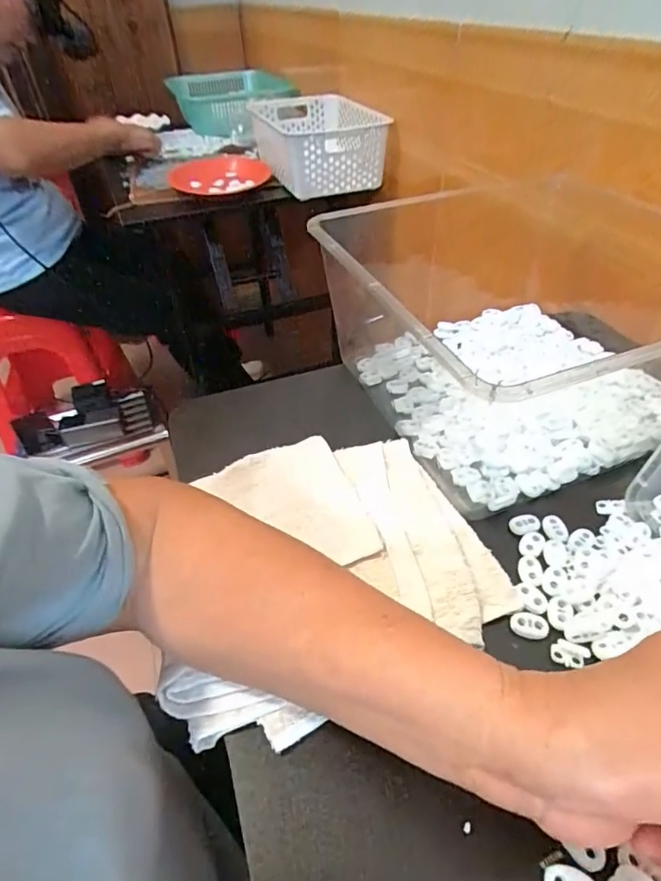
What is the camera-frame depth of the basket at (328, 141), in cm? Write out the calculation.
Edges: (251, 122), (392, 122)
Real size across the view ≈ 28.7 cm
Size in the image = 392 - 251 = 141 px
Focal length ≈ 500 px
Depth = focal length × real size / size in the image = 500 × 28.7 / 141 = 101.8 cm
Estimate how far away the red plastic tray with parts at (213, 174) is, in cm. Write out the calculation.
Edges: (168, 183), (269, 169)
Real size across the view ≈ 20.3 cm
Size in the image = √((269 - 168)² + (183 - 169)²) = 102 px
Depth = focal length × real size / size in the image = 500 × 20.3 / 102 = 99.5 cm
